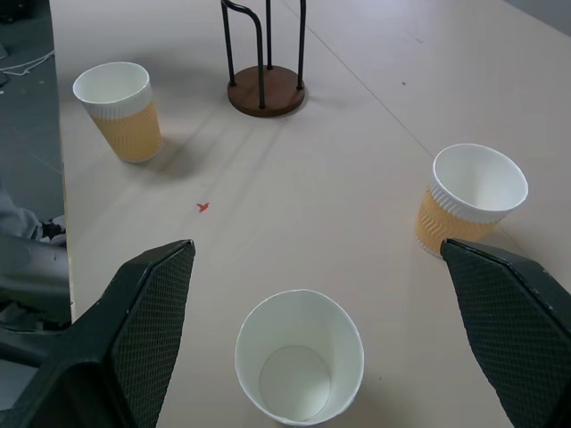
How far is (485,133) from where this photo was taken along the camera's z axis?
1.427 feet

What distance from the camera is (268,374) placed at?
0.865 feet

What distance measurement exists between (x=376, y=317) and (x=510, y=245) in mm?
158

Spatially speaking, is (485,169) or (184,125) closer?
(485,169)

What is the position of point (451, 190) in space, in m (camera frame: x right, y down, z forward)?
(0.149, -0.020, 0.309)

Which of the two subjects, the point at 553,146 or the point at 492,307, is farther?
the point at 553,146

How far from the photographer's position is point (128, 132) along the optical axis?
0.357m

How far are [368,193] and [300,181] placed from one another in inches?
2.91

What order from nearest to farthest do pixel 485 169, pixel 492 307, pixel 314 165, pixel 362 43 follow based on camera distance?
pixel 492 307 < pixel 485 169 < pixel 314 165 < pixel 362 43

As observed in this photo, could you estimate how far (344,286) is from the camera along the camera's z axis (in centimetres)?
30.9

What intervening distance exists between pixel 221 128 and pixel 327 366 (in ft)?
0.967

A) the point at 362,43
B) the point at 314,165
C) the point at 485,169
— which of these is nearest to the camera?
the point at 485,169

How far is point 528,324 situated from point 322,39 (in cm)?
58.5

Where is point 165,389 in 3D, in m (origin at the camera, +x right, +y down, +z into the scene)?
(-0.026, 0.039, 0.077)

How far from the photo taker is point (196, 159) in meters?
0.399

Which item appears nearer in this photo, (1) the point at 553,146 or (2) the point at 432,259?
(2) the point at 432,259

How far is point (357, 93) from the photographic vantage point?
482 millimetres

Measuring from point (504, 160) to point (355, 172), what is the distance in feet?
0.471

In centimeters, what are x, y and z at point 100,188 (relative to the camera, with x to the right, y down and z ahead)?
(-19.2, -2.7, 37.3)

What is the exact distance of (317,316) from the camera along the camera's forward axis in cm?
22.8

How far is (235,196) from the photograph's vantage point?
1.206 ft

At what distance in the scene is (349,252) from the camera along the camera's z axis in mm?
330

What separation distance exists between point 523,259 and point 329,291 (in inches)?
9.35
